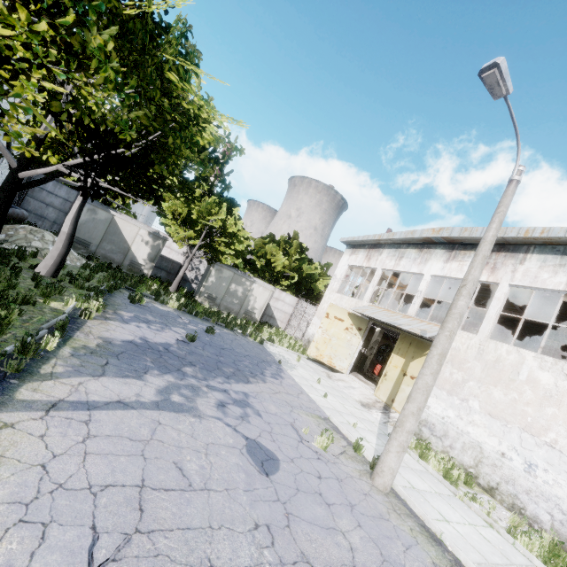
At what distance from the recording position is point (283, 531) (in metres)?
4.31

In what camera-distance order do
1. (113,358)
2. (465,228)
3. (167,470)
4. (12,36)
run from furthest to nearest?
(465,228), (113,358), (167,470), (12,36)

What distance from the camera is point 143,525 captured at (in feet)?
11.2

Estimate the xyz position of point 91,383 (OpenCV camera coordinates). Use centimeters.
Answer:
(-385, 200, 569)

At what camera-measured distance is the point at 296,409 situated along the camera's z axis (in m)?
9.48

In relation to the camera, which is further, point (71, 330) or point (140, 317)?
point (140, 317)

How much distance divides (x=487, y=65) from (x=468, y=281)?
5.08 metres

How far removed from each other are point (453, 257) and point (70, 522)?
17.4 metres

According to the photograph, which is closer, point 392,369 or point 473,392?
point 473,392

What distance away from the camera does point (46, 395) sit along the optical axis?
4773mm

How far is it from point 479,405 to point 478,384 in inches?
31.8

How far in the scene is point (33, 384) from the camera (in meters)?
4.89

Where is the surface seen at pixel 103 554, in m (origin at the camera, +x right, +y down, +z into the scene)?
(-1.85, 2.77, 2.91)

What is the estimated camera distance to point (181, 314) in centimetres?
1541

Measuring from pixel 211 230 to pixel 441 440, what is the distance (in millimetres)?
17344

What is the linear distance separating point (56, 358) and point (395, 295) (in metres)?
22.7

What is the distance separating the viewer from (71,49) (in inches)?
126

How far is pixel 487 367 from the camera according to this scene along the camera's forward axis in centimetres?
1184

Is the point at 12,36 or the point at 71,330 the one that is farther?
the point at 71,330

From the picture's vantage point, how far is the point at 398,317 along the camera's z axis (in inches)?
630

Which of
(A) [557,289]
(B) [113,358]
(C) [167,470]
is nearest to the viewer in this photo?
(C) [167,470]

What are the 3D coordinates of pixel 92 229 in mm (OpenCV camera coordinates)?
(-12438, -3549, 18469)

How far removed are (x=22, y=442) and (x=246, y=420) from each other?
4.47 metres
